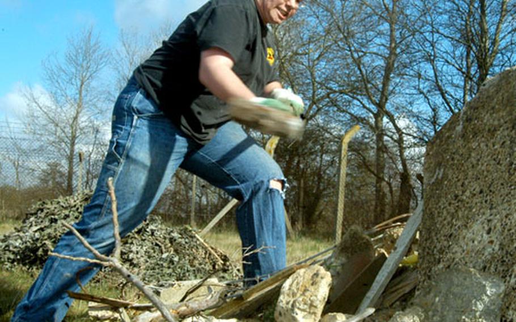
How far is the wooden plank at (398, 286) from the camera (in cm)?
203.3
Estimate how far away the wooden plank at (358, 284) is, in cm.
210.5
